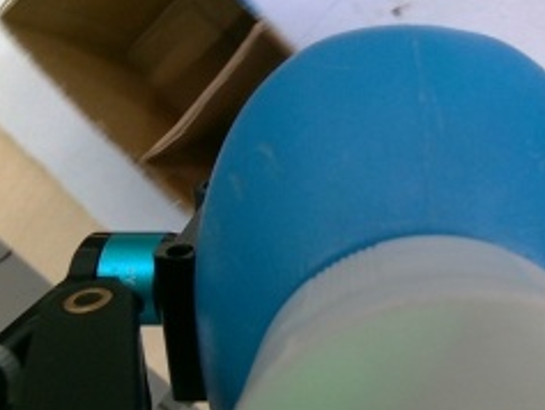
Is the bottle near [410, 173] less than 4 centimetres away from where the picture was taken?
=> Nope
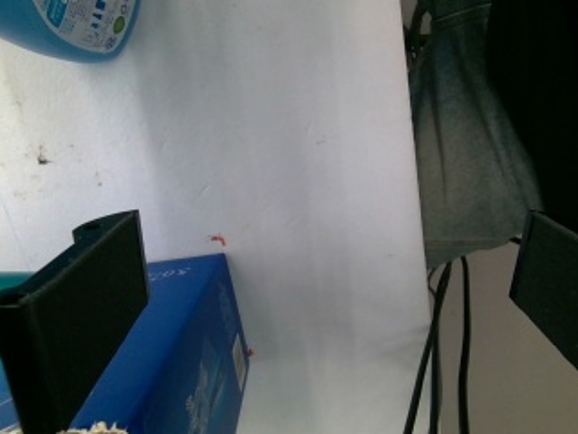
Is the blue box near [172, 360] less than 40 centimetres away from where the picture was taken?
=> Yep
